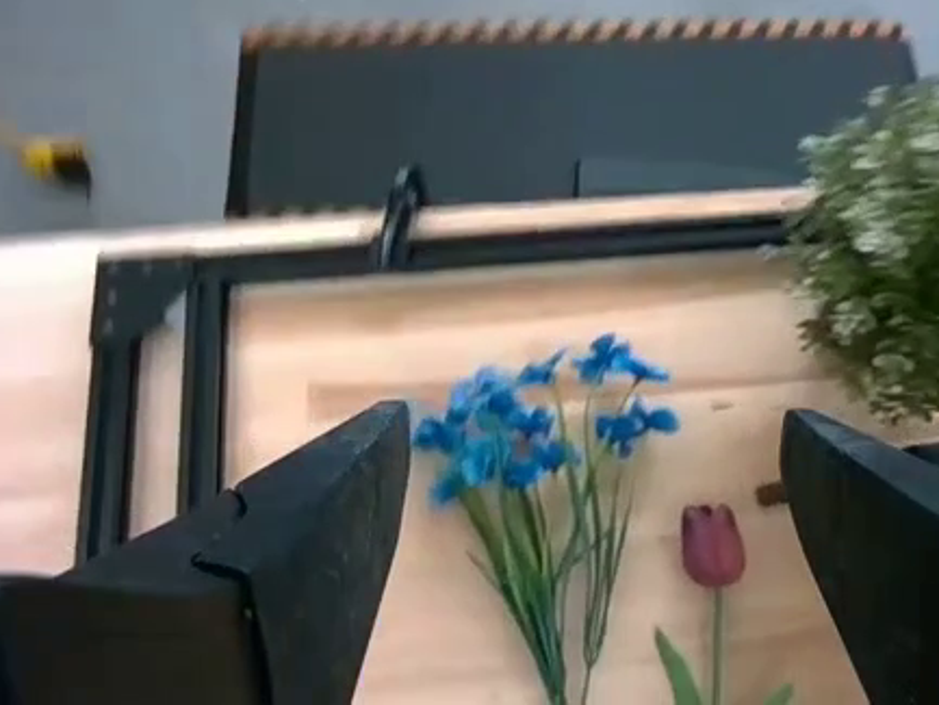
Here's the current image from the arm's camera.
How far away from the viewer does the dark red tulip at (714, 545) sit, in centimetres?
The depth is 40 cm.
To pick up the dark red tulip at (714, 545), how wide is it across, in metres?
roughly 0.03 m
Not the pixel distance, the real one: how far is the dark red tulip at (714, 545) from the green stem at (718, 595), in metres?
Estimated: 0.04 m.
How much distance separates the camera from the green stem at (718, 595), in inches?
The green stem at (718, 595) sits about 17 in away.
